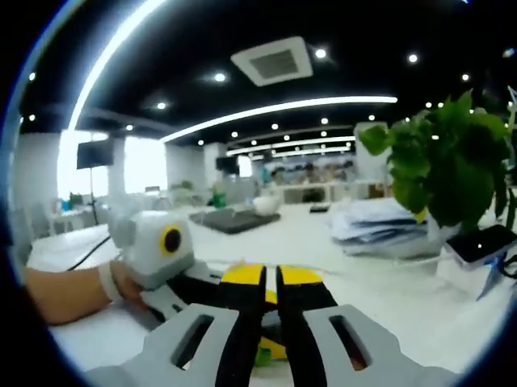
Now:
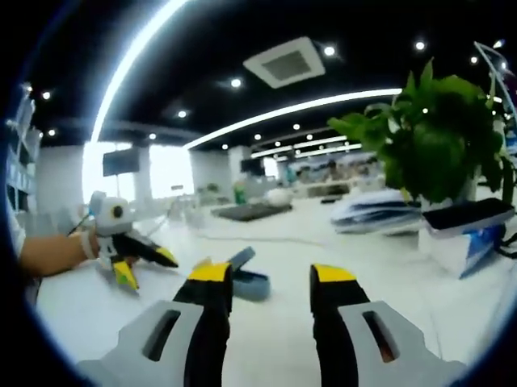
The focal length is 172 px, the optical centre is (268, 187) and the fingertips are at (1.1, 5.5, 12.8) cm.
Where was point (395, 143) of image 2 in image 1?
[430, 169]
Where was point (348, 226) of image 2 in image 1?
[355, 246]
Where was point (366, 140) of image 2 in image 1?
[394, 162]
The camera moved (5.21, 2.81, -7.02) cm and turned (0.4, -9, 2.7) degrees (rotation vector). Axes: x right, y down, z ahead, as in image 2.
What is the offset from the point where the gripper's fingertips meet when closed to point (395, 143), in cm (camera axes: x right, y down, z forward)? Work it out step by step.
In image 1: (430, 169)
Lens distortion: too large to triangulate
Depth ≈ 18.2 cm
Right of the camera ≈ 17.2 cm
Down from the camera ≈ -6.0 cm
From the fingertips = (right, down, depth) - fingertips = (17.2, -6.0, 18.2) - (1.1, 5.5, 12.8) = (16.1, -11.5, 5.4) cm
Is that point where the fingertips would close? no
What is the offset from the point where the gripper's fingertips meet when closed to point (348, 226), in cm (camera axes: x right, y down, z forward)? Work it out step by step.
In image 1: (355, 246)
Lens distortion: too large to triangulate
Depth ≈ 33.8 cm
Right of the camera ≈ 17.3 cm
Down from the camera ≈ 8.3 cm
From the fingertips = (right, down, depth) - fingertips = (17.3, 8.3, 33.8) - (1.1, 5.5, 12.8) = (16.2, 2.8, 21.0) cm
Is that point where the fingertips would close? no
